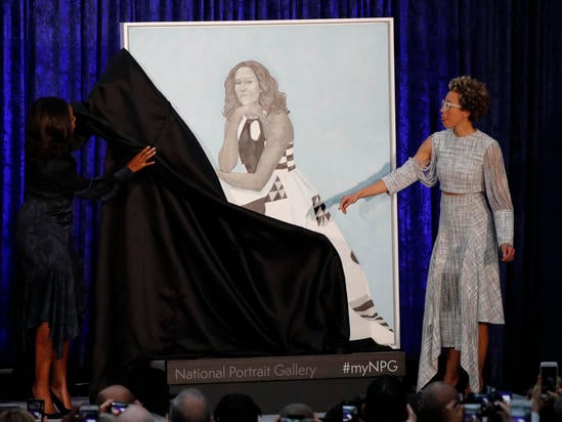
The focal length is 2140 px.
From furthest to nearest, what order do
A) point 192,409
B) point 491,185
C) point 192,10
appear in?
point 192,10 > point 491,185 > point 192,409

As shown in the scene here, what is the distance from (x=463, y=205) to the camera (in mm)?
11495

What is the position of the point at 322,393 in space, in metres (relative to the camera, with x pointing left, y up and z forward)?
(-0.21, -0.93, 10.91)

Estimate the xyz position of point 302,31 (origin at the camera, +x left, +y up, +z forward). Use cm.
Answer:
(-13, 106, 1263)

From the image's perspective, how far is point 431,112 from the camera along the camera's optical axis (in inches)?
541

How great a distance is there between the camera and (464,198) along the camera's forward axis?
452 inches

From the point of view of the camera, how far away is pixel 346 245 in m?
12.6

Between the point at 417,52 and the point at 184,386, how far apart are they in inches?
154

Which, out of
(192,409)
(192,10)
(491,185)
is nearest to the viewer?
(192,409)

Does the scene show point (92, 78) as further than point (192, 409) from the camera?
Yes

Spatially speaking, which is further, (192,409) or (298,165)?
(298,165)

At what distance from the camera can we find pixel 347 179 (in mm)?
12603

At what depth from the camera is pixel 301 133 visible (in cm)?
1266

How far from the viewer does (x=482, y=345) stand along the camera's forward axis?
11519 millimetres

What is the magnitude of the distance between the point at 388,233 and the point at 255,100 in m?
1.11

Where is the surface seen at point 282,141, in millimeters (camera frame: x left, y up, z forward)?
(-6, 408, 12664)

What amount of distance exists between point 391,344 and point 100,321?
2073mm

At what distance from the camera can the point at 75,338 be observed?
12.1m

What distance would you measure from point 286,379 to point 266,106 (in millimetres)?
2387

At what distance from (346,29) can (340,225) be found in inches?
45.5

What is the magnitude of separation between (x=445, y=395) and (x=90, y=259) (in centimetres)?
705

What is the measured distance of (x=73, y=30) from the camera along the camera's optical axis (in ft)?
43.6

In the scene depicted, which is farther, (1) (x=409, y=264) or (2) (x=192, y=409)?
(1) (x=409, y=264)
